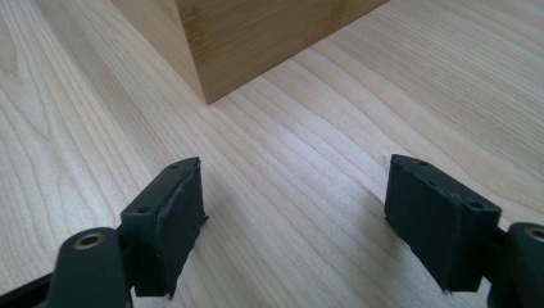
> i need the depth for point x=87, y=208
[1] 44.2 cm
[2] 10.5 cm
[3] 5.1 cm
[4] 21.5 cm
2
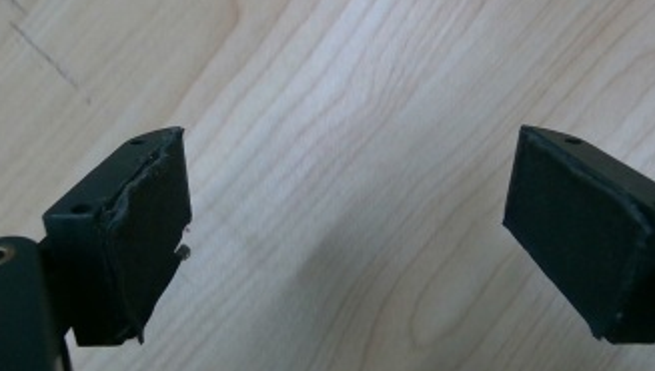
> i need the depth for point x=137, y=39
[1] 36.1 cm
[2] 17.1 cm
2
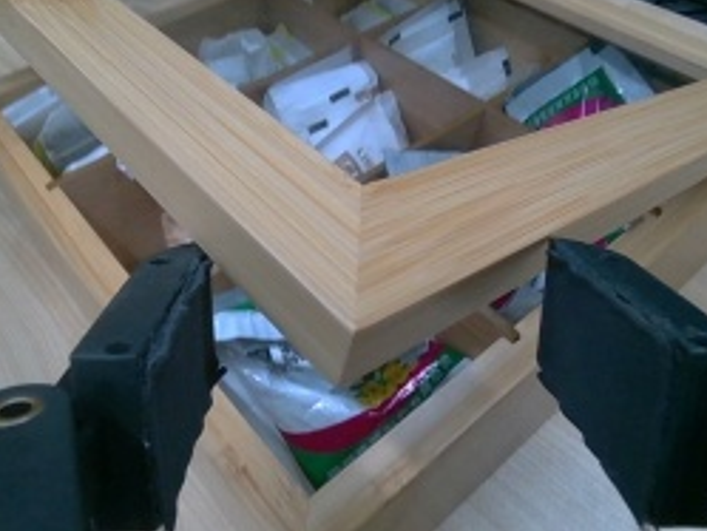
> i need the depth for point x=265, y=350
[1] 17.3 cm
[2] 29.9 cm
1
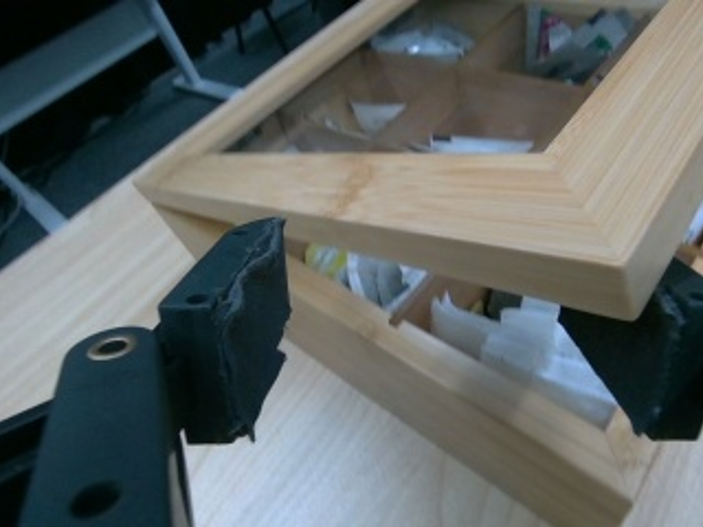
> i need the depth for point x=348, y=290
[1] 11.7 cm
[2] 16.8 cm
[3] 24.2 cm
2
